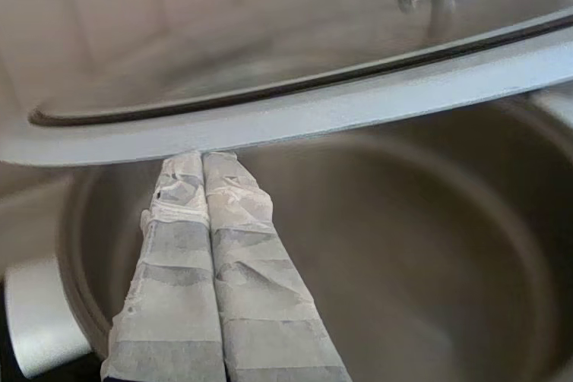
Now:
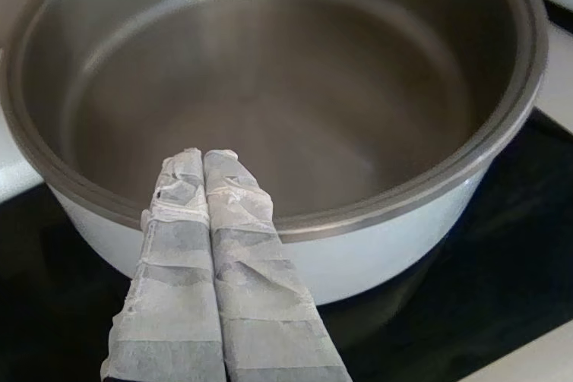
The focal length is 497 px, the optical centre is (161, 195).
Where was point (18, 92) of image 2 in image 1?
[76, 249]
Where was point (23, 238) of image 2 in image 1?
out of view
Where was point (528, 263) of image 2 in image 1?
out of view
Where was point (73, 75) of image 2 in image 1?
[128, 222]
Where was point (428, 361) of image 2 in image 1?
out of view
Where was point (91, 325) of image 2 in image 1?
out of view
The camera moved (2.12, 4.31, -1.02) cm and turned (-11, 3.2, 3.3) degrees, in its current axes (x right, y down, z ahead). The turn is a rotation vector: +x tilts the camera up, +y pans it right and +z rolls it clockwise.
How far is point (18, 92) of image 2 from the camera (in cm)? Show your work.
Match in image 1: (76, 249)
Lens distortion: small
With the camera's turn undone = (76, 249) rotated by (11, -3.2, -3.3) degrees = (48, 159)
Shift in y = 159 - 92 = 67 px
Pixels from centre = 159 - 195 = -36 px
Depth = (focal length × move down - pixels from centre × move ahead) / shift = (497 × 4.31 - (-36) × (-1.02)) / 67 = (2142.07 - 36.72) / 67 = 2105.35 / 67 = 31.4 cm
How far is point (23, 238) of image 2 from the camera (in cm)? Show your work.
Match in image 1: out of view, so can't triangulate
Estimated depth ≈ 37.3 cm
